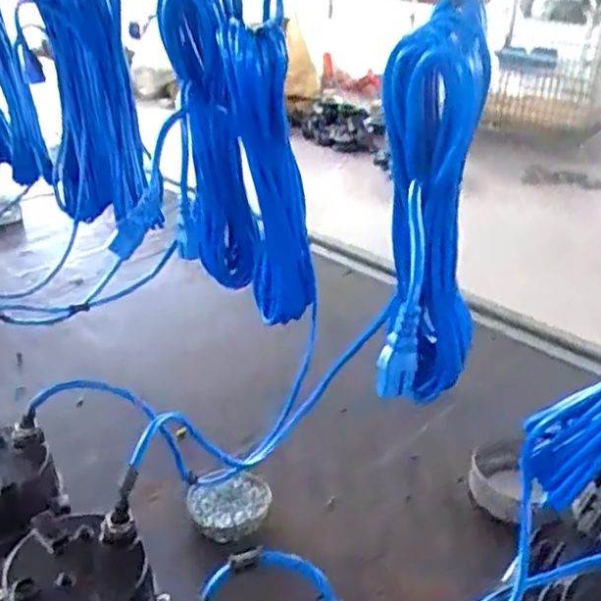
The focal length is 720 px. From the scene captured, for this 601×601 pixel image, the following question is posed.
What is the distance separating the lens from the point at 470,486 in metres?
1.012

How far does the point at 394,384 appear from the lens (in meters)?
0.493

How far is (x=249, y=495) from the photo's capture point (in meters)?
0.956

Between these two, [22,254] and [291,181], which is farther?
[22,254]

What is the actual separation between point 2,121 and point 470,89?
0.829m

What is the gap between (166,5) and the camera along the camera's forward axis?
0.661 meters

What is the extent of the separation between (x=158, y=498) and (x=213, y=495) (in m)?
0.078

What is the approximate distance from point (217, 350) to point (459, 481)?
2.009ft

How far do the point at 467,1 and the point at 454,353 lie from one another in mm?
312

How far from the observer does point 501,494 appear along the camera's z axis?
99.1cm

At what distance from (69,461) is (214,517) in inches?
9.56

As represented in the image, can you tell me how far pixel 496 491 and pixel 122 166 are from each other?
2.151 feet

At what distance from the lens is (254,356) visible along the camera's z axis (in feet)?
4.722

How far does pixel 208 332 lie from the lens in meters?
1.486

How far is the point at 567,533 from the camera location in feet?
2.946

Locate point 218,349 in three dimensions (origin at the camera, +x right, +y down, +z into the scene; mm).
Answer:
(-167, 99, 1466)

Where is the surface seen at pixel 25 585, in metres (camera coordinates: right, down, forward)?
(-0.214, 0.222, 0.562)

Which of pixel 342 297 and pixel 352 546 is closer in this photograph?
pixel 352 546

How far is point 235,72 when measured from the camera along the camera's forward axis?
0.650m

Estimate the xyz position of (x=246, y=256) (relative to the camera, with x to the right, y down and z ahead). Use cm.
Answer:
(-6.4, -5.3, 86.5)

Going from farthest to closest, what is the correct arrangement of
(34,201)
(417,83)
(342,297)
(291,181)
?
(34,201) > (342,297) > (291,181) > (417,83)

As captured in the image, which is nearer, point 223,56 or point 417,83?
point 417,83

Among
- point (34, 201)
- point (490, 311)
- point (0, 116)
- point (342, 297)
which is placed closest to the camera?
point (0, 116)
